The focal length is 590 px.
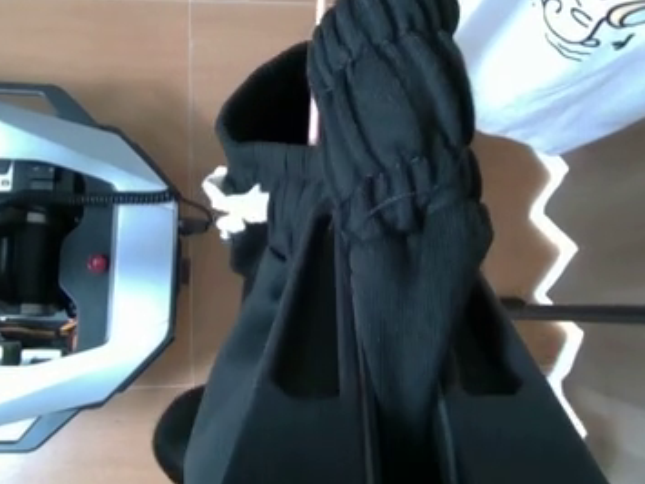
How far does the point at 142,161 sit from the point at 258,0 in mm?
555

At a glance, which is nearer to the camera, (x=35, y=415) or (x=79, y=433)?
(x=35, y=415)

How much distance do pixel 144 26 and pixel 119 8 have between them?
66 millimetres

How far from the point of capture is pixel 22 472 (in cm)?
119.3

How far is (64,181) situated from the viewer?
0.993 meters

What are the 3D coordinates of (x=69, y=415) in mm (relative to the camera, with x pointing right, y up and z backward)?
(-413, -284, -958)

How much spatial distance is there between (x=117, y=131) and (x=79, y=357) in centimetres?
38.9

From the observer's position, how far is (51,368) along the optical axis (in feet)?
3.018

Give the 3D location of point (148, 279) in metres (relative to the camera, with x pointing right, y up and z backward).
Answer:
(-0.289, -0.062, -0.974)

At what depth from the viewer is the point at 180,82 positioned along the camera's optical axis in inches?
50.57

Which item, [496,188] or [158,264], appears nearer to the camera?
[158,264]

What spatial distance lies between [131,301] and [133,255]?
0.075 meters

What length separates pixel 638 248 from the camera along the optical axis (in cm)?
109.8

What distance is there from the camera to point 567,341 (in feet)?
4.282

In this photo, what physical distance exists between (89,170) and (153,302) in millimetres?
246

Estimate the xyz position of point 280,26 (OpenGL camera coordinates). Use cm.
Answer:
(-9.5, 49.2, -133.2)

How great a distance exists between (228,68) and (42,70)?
1.274 ft

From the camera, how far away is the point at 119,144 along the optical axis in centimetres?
100.6

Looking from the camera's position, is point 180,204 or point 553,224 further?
point 553,224

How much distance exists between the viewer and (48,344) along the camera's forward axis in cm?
101.6

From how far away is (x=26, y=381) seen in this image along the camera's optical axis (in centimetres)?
91.0
